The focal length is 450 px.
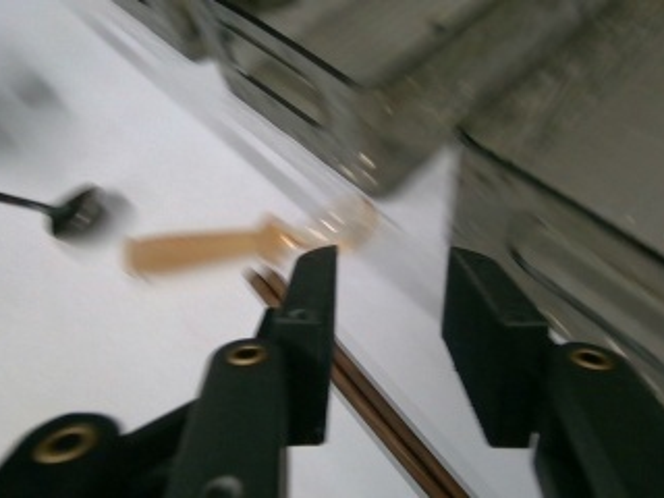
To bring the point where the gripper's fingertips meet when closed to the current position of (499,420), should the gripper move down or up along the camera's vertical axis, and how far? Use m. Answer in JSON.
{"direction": "down", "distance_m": 0.022}

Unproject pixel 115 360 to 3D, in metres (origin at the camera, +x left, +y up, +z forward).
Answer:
(0.103, -0.053, 0.218)

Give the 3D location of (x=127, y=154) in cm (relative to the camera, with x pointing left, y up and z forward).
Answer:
(13.0, 6.0, 29.0)

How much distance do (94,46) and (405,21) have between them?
245 mm

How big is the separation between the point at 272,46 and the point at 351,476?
7.35 inches

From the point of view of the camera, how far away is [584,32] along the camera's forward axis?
0.268 m

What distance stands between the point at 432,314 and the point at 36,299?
208 mm

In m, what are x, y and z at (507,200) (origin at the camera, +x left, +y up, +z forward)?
(-0.060, 0.017, 0.152)

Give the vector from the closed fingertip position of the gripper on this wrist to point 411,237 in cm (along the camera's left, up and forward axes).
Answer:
(-2.7, 1.2, 11.1)

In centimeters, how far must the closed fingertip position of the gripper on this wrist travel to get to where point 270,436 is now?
6.5

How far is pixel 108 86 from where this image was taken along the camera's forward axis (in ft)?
1.085

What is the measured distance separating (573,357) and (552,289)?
11.0 centimetres

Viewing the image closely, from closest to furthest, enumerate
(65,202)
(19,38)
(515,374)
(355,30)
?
(515,374) → (65,202) → (355,30) → (19,38)

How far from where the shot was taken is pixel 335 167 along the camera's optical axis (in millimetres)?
247

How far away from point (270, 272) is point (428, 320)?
0.260 ft

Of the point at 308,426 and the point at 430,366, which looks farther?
the point at 430,366

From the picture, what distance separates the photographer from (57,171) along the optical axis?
0.294m

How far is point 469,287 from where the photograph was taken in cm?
8.6

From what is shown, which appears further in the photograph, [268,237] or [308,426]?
[268,237]

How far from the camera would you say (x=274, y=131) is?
277 millimetres

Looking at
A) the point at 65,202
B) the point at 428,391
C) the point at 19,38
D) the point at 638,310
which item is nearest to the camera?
the point at 638,310

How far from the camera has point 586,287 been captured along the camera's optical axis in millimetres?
150

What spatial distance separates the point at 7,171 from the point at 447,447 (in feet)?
1.039

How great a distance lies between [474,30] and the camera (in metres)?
0.191

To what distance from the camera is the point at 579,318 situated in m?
0.165

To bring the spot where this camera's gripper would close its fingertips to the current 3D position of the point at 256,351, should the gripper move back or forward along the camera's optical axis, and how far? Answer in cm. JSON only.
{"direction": "back", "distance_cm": 4.3}

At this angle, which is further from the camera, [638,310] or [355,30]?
[355,30]
